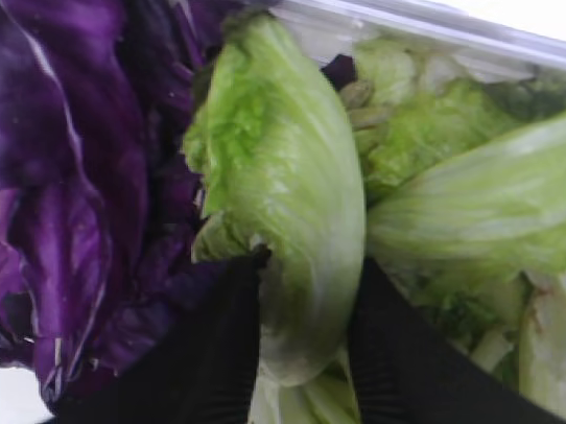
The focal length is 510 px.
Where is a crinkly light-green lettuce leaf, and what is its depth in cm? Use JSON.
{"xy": [281, 184], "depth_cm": 10.3}
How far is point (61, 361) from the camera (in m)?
0.137
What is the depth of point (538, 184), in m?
0.101
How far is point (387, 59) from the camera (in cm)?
12.4
